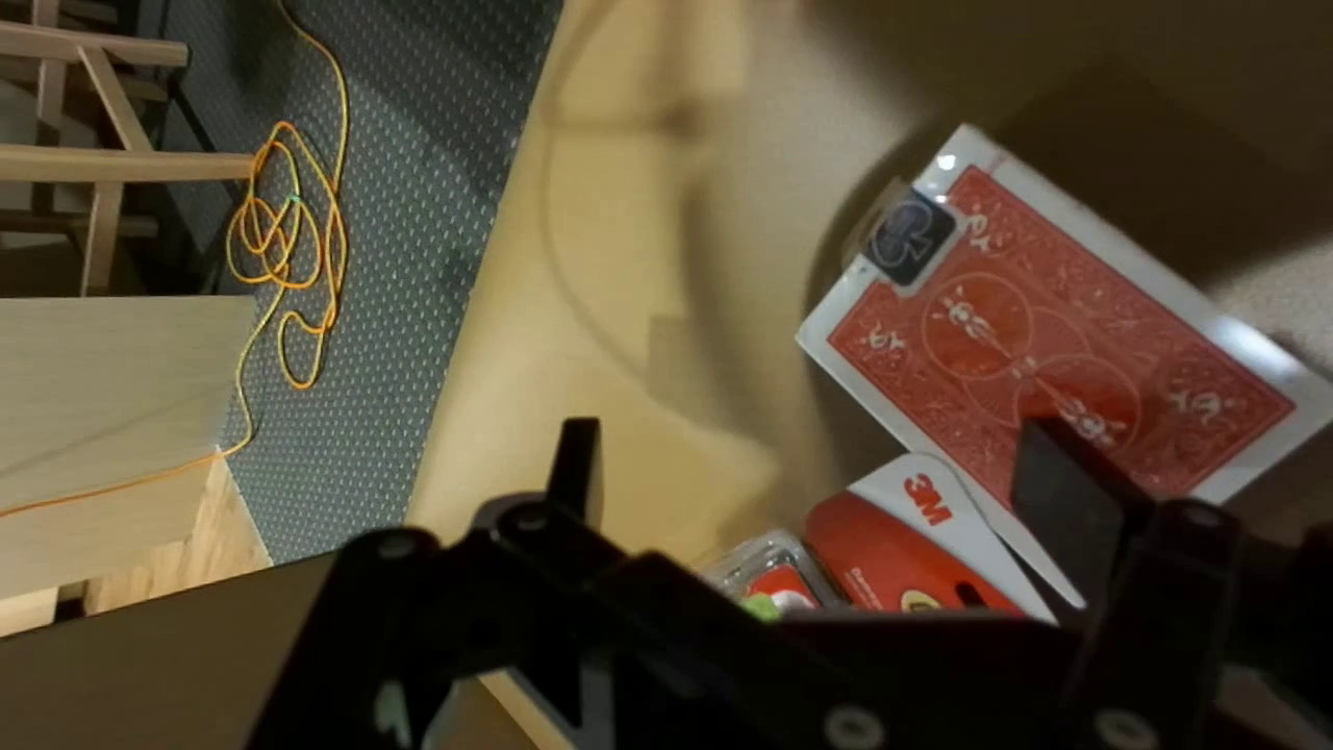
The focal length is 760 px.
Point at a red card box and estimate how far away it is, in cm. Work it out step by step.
Position in the image: (1041, 333)
Opposite edges: (985, 489), (1150, 256)
Apparent size = √((1150 - 985)² + (489 - 256)²) = 286 px
True size ≈ 6.1 cm
Distance = focal length × true size / apparent size = 760 × 6.1 / 286 = 16.2 cm
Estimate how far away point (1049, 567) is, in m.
0.175
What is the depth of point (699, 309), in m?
0.273
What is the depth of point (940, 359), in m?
0.184
